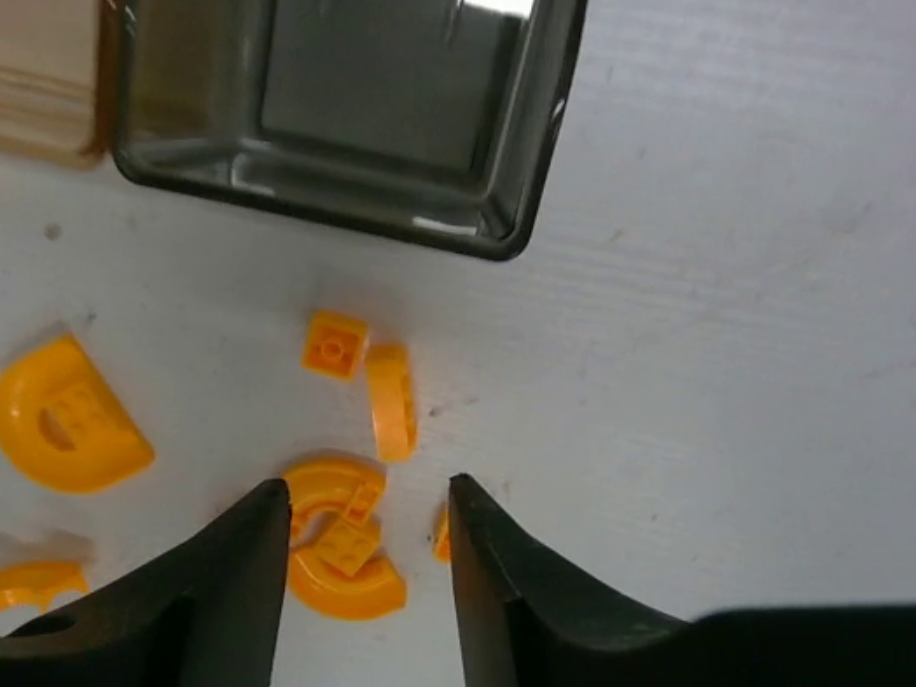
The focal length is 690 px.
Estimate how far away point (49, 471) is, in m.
0.219
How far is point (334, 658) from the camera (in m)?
0.250
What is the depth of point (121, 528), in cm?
23.5
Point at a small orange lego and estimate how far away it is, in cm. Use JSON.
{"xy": [333, 345], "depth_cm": 20.1}
